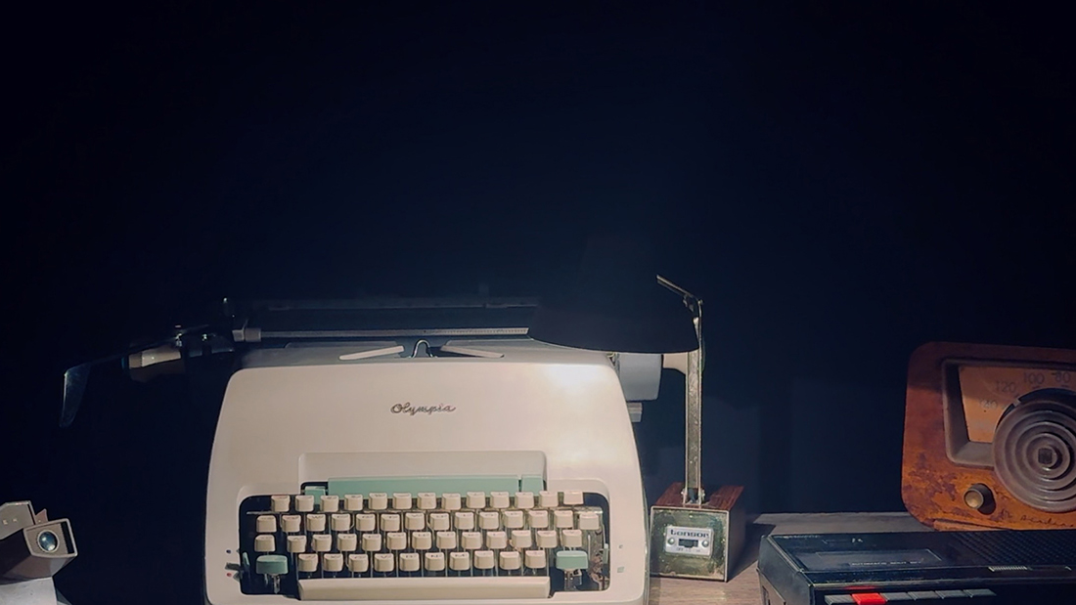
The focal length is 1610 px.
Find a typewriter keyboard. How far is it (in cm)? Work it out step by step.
Position in the image: (422, 543)
Opposite edges: (242, 547), (605, 540)
Size in the image = sqrt((605 - 242)^2 + (547 - 540)^2) = 363 px
Real size: about 28.1 cm
Depth = focal length * real size / size in the image = 1610 * 28.1 / 363 = 124.6 cm
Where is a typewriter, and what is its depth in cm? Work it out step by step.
Position in the image: (420, 479)
Opposite edges: (212, 463), (639, 491)
Size in the image = sqrt((639 - 212)^2 + (491 - 463)^2) = 428 px
Real size: about 34.2 cm
Depth = focal length * real size / size in the image = 1610 * 34.2 / 428 = 128.6 cm
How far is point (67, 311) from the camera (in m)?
1.629
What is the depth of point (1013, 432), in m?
1.388
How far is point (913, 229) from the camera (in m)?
1.563
